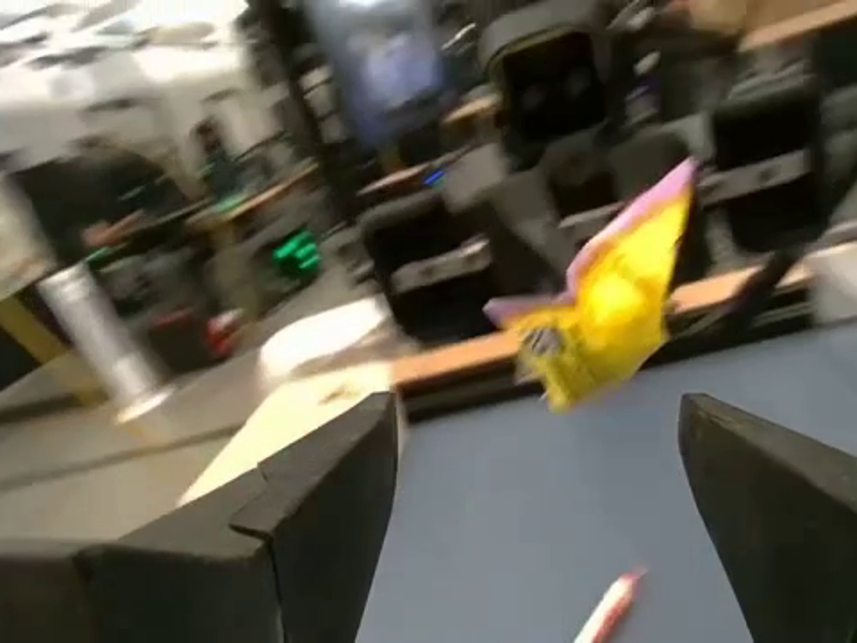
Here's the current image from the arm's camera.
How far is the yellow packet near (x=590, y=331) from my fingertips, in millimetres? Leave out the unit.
52

